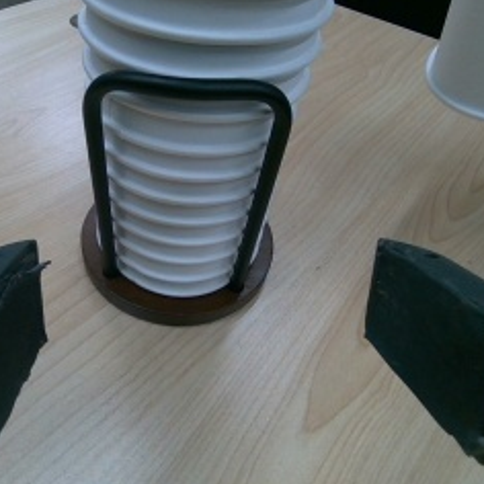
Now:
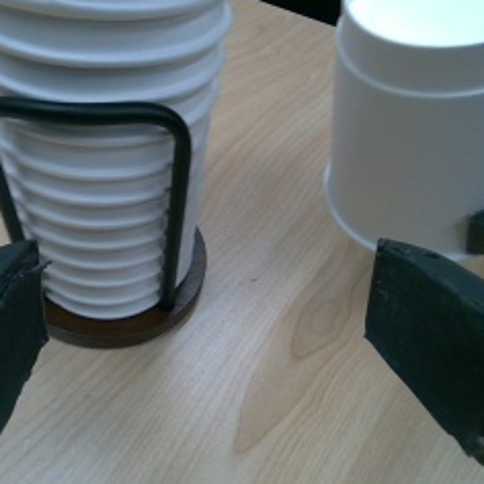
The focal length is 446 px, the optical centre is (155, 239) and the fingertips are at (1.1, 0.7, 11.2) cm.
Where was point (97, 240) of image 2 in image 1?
[182, 216]
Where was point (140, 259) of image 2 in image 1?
[219, 238]
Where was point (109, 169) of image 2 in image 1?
[207, 145]
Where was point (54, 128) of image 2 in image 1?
[161, 102]
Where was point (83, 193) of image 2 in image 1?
[177, 169]
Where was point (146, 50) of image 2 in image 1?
[259, 29]
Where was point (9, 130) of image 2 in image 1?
[112, 105]
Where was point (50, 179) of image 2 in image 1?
[147, 153]
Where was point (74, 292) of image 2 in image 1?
[151, 268]
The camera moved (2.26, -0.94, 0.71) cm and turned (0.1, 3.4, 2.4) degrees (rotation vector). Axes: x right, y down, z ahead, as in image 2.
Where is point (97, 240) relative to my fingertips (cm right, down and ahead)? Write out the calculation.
In image 1: (182, 216)
Lens distortion: small
With the camera's turn undone = (182, 216) rotated by (-0.1, -3.4, -2.4) degrees = (155, 216)
Disparity in x = 155 - 97 = 58 px
Pixels from centre = 155 - 155 = 0 px
Depth = (focal length · move right - pixels from centre · move ahead) / disparity = (446 · 2.26 - 0 · 0.71) / 58 = (1007.96 - 0) / 58 = 1007.96 / 58 = 17.4 cm
Right of the camera = (x - centre x) · depth / focal length = (97 - 155) · 17.4 / 446 = -2.3 cm
Down from the camera = (y - centre y) · depth / focal length = (240 - 239) · 17.4 / 446 = 0.0 cm
Offset = (right, down, depth) - fingertips = (-2.3, 0.0, 17.4) - (1.1, 0.7, 11.2) = (-3.4, -0.7, 6.2) cm
Between the fingers? no
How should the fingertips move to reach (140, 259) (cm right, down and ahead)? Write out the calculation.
In image 1: (219, 238)
Lens distortion: small
With the camera's turn undone = (219, 238) rotated by (-0.1, -3.4, -2.4) degrees = (192, 237)
Disparity in x = 192 - 140 = 52 px
Pixels from centre = 192 - 155 = 37 px
Depth = (focal length · move right - pixels from centre · move ahead) / disparity = (446 · 2.26 - 37 · 0.71) / 52 = (1007.96 - 26.27) / 52 = 981.69 / 52 = 18.9 cm
Right of the camera = (x - centre x) · depth / focal length = (140 - 155) · 18.9 / 446 = -0.6 cm
Down from the camera = (y - centre y) · depth / focal length = (259 - 239) · 18.9 / 446 = 0.8 cm
Offset = (right, down, depth) - fingertips = (-0.6, 0.8, 18.9) - (1.1, 0.7, 11.2) = (-1.7, 0.1, 7.7) cm
Between the fingers? no
